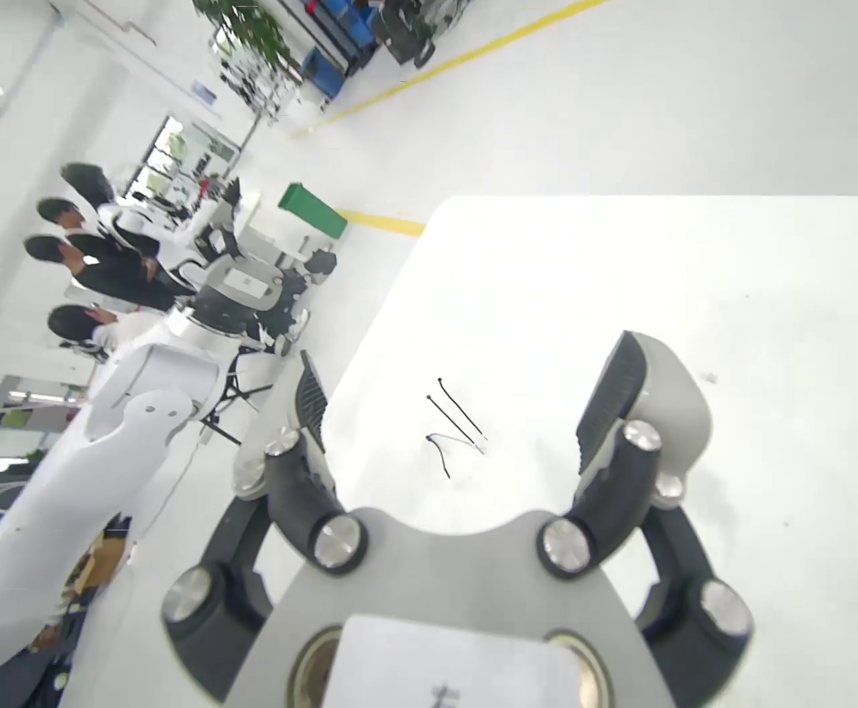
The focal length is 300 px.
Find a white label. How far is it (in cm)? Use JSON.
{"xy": [389, 662], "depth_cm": 4.3}
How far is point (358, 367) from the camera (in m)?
0.584
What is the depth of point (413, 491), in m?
0.396
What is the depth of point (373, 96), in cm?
353.7
